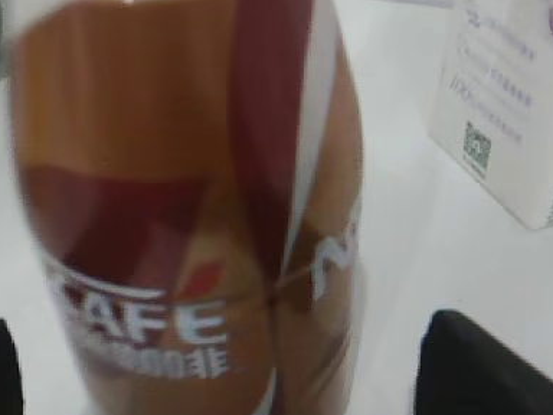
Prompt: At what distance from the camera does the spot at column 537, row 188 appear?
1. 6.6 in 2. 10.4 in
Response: 1.

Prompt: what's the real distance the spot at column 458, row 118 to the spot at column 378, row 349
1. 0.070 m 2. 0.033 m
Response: 1.

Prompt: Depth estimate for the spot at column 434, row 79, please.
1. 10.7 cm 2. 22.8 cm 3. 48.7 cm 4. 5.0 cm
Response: 2.

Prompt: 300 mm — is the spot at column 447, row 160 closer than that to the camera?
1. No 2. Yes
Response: 2.

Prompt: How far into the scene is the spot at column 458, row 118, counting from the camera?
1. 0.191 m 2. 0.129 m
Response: 1.

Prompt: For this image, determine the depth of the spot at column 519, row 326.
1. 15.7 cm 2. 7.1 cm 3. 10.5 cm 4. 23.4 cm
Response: 1.

